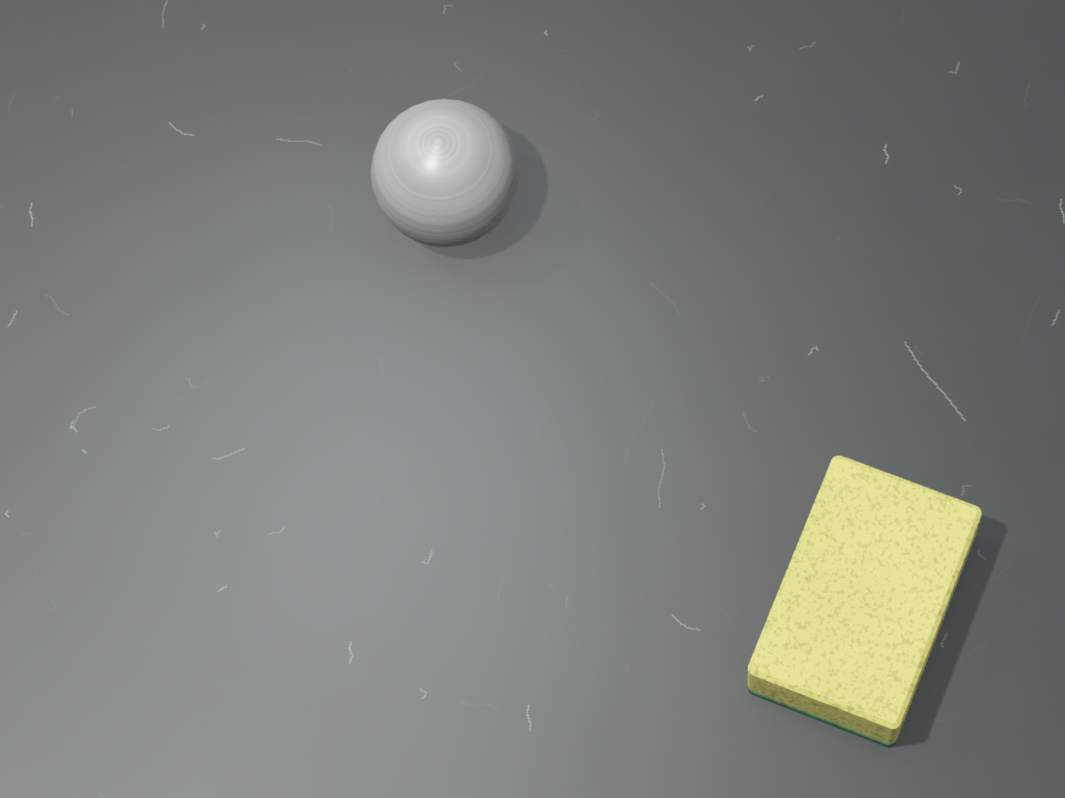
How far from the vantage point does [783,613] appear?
128.2cm

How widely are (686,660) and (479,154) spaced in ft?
0.79

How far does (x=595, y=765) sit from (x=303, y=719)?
0.13m

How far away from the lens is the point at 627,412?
4.451 feet

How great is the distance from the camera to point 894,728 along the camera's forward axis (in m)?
1.26

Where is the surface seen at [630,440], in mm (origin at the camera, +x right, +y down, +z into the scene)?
(44, 18, 1352)

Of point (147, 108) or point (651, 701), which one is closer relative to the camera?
point (651, 701)

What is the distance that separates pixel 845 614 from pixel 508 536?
6.23 inches

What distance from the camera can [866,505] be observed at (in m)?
1.30

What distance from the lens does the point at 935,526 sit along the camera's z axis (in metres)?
1.29

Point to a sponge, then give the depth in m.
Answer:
(863, 600), 1.282 m

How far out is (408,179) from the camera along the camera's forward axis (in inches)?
52.58

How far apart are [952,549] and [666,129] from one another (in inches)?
9.86

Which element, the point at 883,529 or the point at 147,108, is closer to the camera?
the point at 883,529

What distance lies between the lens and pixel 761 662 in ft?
4.19

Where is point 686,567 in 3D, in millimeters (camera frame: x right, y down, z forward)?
(68, 74, 1331)

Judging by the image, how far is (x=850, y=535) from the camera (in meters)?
1.29
